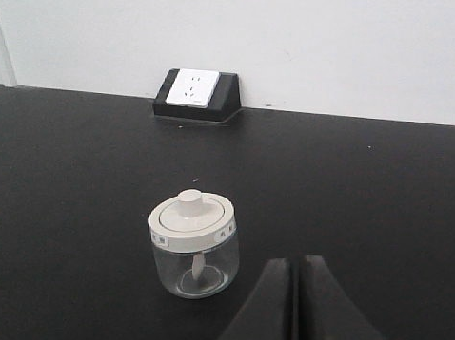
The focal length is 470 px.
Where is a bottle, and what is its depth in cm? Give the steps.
Pixel: (192, 225)
Endpoints: (187, 189), (203, 297)
Apparent size = √((203 - 187)² + (297 - 189)²) = 109 px
Real size ≈ 10.5 cm
Depth = focal length · real size / apparent size = 470 · 10.5 / 109 = 45.3 cm
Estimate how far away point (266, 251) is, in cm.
53.3
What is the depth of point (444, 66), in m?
0.80
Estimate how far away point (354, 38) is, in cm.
81.8
